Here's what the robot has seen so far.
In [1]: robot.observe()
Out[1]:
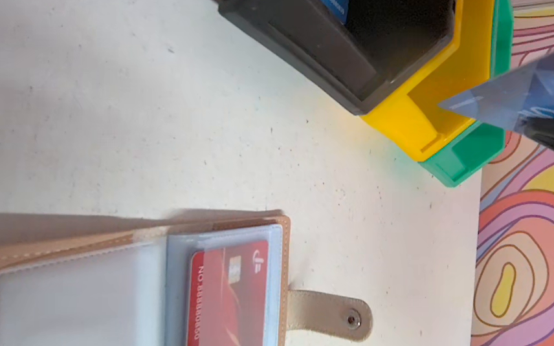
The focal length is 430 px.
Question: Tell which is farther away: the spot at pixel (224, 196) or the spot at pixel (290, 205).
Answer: The spot at pixel (290, 205).

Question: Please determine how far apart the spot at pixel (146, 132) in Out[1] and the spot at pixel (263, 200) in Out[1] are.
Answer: About 3 in.

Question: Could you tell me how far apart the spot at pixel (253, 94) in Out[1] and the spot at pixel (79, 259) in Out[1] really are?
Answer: About 4 in.

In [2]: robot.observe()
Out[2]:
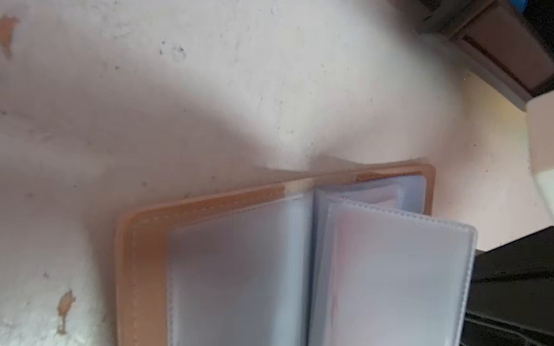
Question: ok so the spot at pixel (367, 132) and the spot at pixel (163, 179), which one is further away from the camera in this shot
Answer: The spot at pixel (367, 132).

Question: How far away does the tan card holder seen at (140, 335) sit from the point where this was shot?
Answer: About 5 in.

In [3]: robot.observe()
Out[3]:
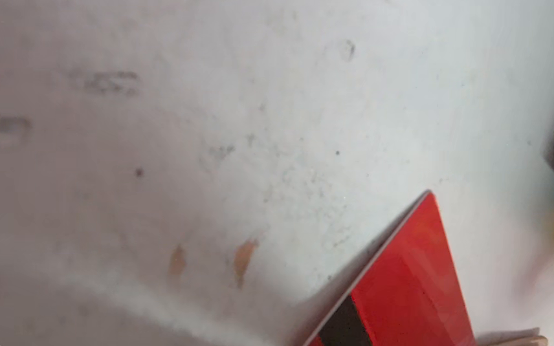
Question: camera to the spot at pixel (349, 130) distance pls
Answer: About 3 in.

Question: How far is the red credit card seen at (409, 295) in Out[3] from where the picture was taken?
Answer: About 4 in.

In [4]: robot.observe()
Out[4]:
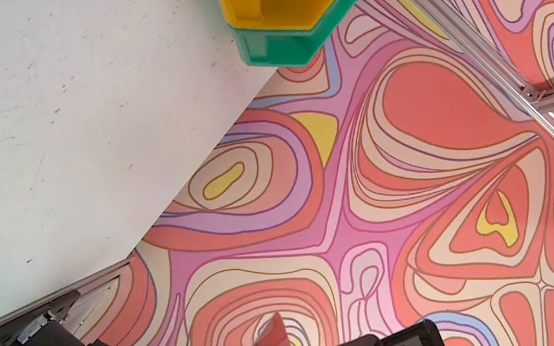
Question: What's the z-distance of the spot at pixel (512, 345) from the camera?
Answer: About 33 in.

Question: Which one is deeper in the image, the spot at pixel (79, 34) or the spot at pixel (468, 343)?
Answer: The spot at pixel (468, 343).

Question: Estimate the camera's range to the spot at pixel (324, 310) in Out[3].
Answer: About 4 in.

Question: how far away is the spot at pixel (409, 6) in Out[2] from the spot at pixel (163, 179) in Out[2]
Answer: About 5 in.

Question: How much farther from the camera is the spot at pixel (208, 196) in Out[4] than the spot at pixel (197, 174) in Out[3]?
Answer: 31 in.

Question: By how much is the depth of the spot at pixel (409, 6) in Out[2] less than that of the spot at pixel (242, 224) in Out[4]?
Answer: 26 in.

